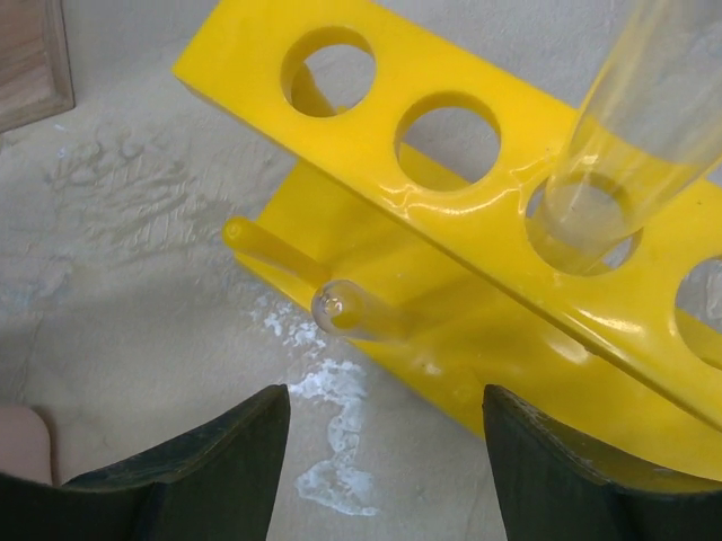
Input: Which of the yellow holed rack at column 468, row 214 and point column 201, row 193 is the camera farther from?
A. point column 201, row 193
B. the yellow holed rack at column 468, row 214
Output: A
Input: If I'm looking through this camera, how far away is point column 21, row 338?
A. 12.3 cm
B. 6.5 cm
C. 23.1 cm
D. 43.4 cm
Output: C
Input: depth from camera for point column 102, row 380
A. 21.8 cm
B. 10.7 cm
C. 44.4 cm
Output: A
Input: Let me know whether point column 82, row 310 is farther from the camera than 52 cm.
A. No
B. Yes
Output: A
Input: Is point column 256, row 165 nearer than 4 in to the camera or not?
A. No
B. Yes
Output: A
